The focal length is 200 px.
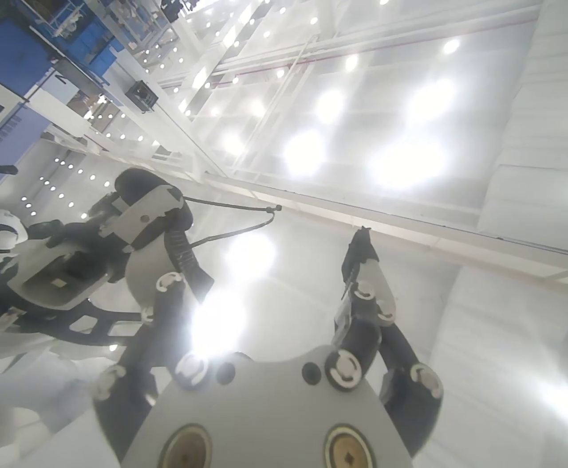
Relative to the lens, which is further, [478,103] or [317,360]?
[478,103]

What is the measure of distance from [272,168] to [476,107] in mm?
2736

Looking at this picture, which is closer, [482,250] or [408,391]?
[408,391]

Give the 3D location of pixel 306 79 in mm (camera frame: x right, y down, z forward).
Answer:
(670, -3096, 3987)

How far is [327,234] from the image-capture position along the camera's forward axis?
2.693m

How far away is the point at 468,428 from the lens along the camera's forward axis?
4.268 ft

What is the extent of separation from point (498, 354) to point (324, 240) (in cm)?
171.9

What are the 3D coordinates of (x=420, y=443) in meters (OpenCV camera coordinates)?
(0.048, 0.069, 0.065)

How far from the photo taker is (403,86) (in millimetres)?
3025

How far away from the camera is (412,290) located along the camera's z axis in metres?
2.052

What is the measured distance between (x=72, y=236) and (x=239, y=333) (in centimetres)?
269.9

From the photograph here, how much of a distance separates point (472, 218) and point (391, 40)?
3672mm

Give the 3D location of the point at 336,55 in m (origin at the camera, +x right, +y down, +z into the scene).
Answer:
(1.256, -3.518, 3.919)

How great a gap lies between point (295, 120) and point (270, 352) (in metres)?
3.739

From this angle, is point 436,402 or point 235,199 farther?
point 235,199

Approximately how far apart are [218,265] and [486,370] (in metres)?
3.111

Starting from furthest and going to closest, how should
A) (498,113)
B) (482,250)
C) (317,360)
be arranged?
(498,113) > (482,250) > (317,360)

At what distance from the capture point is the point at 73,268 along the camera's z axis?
0.148 meters

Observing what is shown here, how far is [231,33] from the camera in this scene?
5.626 m

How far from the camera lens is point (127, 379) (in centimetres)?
7.4

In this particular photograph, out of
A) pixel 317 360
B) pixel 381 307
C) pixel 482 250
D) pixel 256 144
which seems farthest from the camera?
pixel 256 144

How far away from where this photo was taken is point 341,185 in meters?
2.818

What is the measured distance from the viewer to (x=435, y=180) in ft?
7.513
